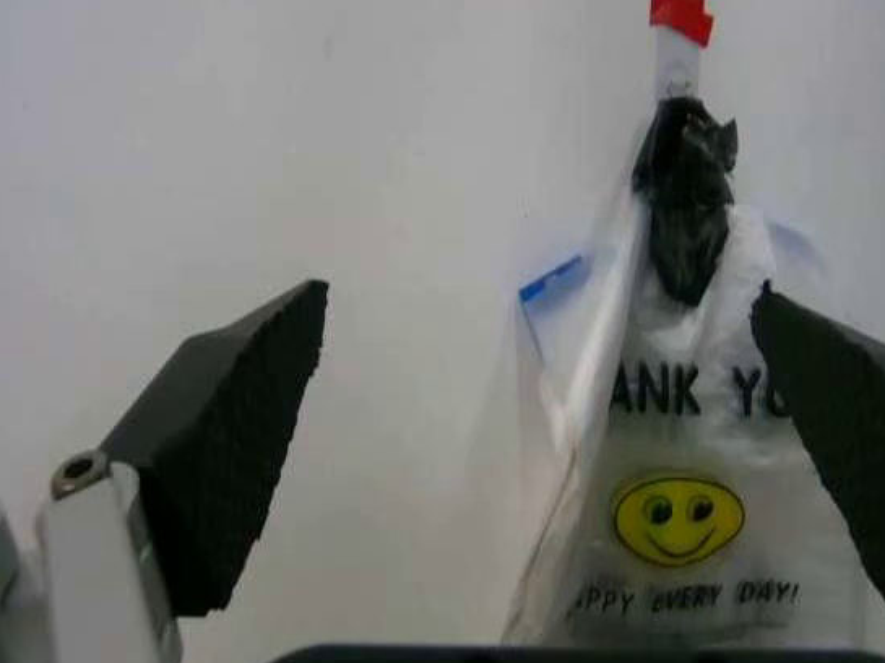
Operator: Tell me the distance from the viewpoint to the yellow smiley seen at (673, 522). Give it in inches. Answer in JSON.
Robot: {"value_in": 17.3}
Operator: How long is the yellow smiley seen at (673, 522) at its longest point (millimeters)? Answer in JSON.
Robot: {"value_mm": 111}
